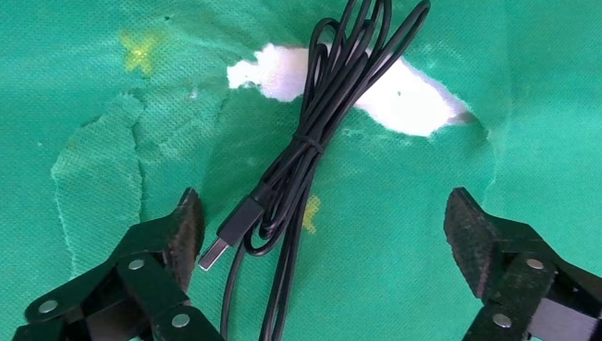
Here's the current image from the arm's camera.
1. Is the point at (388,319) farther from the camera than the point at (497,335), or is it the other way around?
the point at (388,319)
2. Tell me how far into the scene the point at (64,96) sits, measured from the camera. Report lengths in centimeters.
15.4 cm
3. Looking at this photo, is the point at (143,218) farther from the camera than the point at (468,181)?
nope
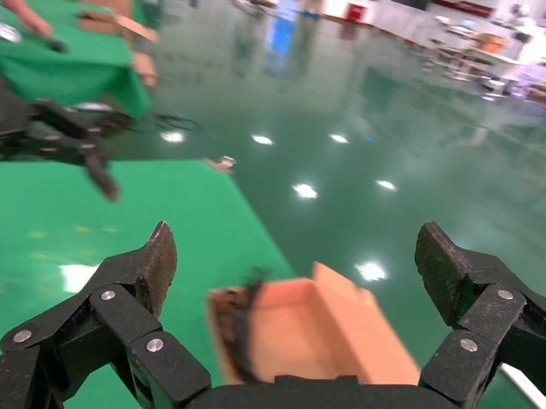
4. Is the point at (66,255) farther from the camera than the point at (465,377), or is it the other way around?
the point at (66,255)
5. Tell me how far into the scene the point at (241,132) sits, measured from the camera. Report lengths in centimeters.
318.2 cm
